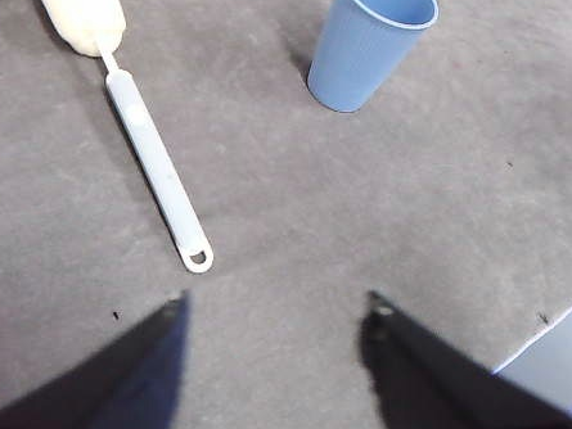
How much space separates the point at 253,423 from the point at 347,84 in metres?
0.28

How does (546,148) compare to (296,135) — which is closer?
(296,135)

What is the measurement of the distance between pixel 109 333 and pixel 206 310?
59 millimetres

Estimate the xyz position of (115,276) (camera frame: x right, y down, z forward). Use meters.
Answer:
(-0.105, 0.038, 0.357)

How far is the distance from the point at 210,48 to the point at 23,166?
0.20 m

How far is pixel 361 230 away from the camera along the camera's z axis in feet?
1.47

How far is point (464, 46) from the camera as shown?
25.58 inches

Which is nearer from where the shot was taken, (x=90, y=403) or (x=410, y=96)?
(x=90, y=403)

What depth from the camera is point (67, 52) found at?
448mm

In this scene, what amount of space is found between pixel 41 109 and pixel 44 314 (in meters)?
0.16

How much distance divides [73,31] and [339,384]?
11.99 inches

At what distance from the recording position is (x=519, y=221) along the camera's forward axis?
0.52 meters

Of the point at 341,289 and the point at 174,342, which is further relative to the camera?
the point at 341,289

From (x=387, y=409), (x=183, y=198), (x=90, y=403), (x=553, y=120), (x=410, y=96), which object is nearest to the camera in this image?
(x=90, y=403)

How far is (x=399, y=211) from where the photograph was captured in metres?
0.47

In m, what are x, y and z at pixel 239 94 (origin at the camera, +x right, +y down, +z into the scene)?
(-0.039, -0.101, 0.487)

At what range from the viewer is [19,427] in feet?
0.26

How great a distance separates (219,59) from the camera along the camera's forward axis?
0.50 m

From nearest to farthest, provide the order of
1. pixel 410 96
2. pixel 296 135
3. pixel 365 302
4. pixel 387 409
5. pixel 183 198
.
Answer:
pixel 387 409 < pixel 183 198 < pixel 365 302 < pixel 296 135 < pixel 410 96

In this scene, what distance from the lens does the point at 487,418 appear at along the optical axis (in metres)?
0.08

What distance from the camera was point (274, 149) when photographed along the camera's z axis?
46.5 cm

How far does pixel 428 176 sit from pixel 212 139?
19.3cm

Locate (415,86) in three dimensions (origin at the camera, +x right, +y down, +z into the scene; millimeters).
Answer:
(129, -127, 578)
